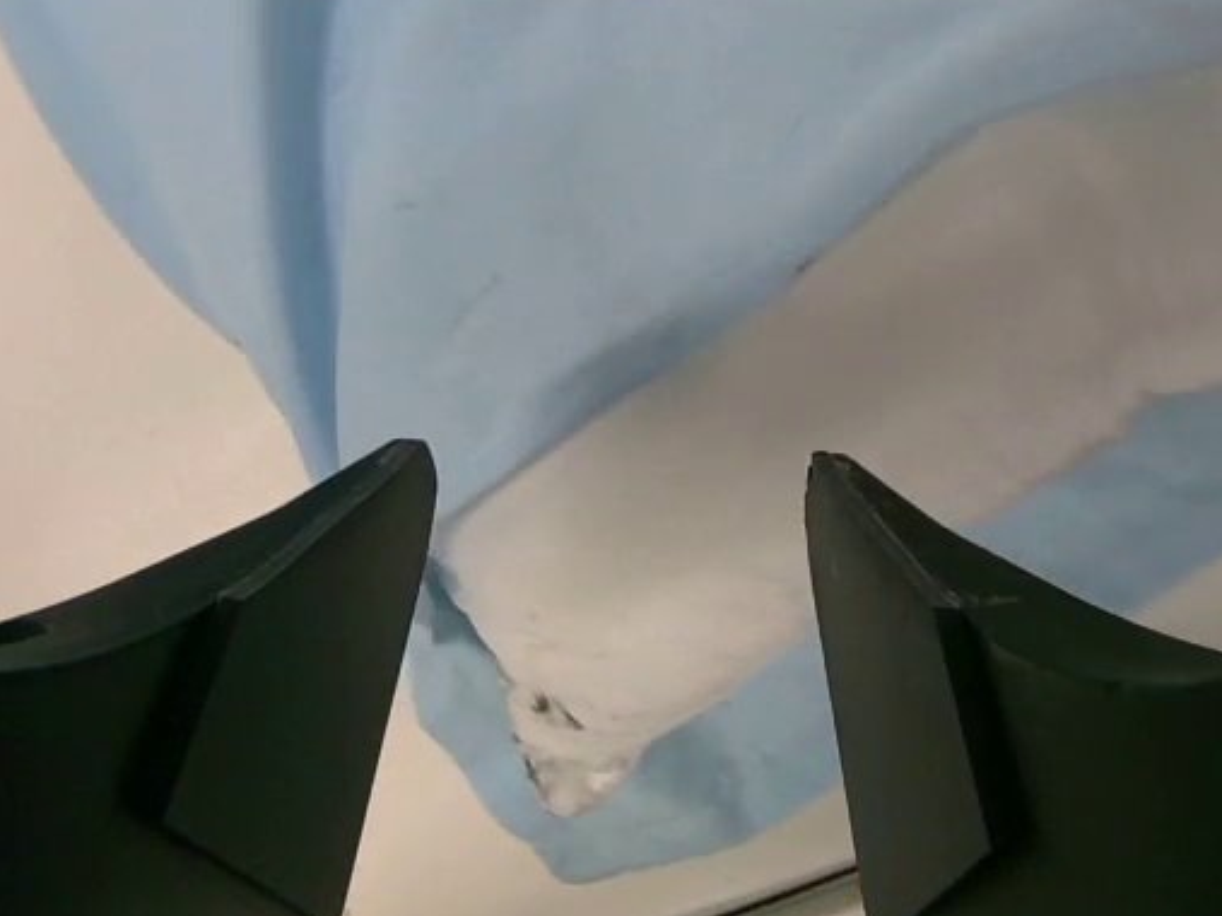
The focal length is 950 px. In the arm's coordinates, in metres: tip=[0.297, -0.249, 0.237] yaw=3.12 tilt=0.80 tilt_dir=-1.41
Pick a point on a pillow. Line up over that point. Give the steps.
Pillow: at (844, 427)
Where the gripper would land: (681, 406)
Offset right in the image ≈ 0.037 m
Offset up in the image ≈ -0.004 m
Image right, in the arm's axes = (cos(yaw), sin(yaw)) = (cos(3.12), sin(3.12)) = (-1.000, 0.022)
Image up, in the arm's axes = (-sin(yaw), cos(yaw)) = (-0.022, -1.000)
Move = offset right × image right + offset up × image up = 0.037 × (-1.000, 0.022) + (-0.004) × (-0.022, -1.000) = (-0.037, 0.005) m
Target = tip + move = (0.297, -0.249) + (-0.037, 0.005) = (0.260, -0.244) m
Distance to move = √((-0.037)² + 0.005²) = 0.037 m
Lined up before the move (within 0.02 m)? 0.037 ≥ 0.02, so no
